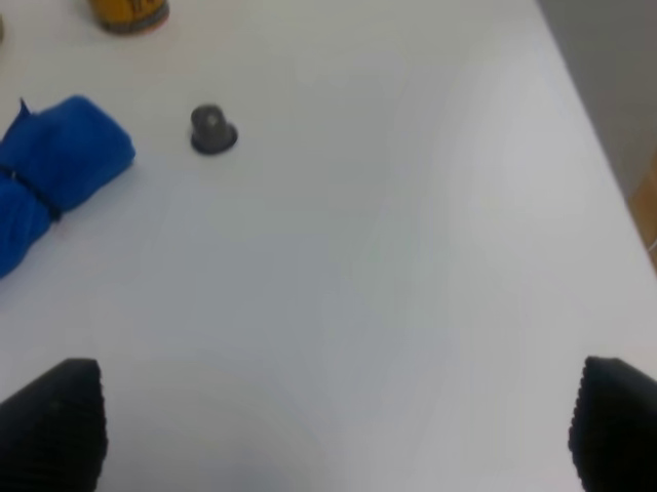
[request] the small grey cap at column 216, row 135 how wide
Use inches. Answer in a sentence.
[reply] The real width of the small grey cap at column 216, row 135 is roughly 1.3 inches.
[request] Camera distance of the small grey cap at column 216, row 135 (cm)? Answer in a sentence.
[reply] The distance from the camera to the small grey cap at column 216, row 135 is 45.1 centimetres.
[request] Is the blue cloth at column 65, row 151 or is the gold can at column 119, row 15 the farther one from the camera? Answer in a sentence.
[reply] For the blue cloth at column 65, row 151 versus the gold can at column 119, row 15, the deeper object is the gold can.
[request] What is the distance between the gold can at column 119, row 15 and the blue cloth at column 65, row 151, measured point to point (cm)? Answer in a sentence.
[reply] The gold can at column 119, row 15 and the blue cloth at column 65, row 151 are 17.4 centimetres apart.
